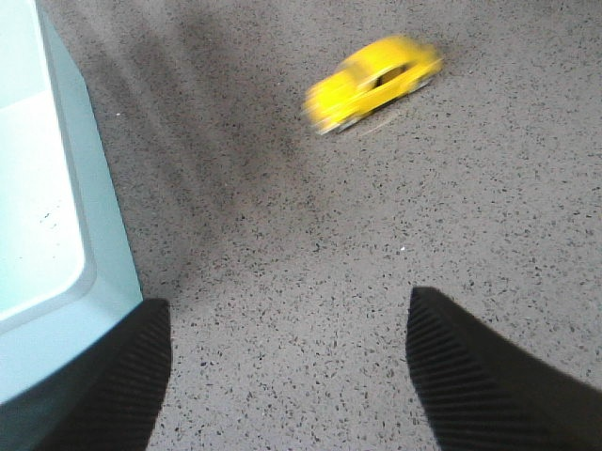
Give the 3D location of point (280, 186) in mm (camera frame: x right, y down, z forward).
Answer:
(-17, -14, 365)

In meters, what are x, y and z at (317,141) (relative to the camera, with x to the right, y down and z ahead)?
(0.013, -0.053, 0.383)

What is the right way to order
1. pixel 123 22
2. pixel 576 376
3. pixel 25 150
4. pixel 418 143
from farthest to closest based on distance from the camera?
pixel 123 22, pixel 25 150, pixel 418 143, pixel 576 376

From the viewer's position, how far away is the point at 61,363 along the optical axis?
0.285 metres

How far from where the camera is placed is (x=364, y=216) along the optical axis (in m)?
0.339

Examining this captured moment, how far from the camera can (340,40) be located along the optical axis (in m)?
0.444

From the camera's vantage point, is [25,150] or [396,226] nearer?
[396,226]

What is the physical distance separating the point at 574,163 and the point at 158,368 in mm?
331

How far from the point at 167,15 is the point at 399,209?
347 millimetres

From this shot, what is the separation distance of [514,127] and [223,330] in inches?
10.47

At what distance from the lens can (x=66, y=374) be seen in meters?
0.079

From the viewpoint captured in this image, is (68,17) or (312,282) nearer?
(312,282)

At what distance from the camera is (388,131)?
378 millimetres

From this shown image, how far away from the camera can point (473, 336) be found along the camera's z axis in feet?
0.287

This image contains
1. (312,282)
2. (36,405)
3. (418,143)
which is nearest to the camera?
(36,405)

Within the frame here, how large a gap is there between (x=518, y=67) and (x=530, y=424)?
1.275 feet

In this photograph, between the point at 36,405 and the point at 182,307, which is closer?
the point at 36,405

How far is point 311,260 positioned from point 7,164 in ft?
0.971

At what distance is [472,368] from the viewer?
0.270ft

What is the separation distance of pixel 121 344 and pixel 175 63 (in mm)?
420

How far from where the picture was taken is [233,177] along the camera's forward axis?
377 mm

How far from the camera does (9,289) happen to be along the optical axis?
0.348 metres

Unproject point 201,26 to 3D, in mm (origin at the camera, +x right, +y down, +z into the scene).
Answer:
(-105, -187, 488)
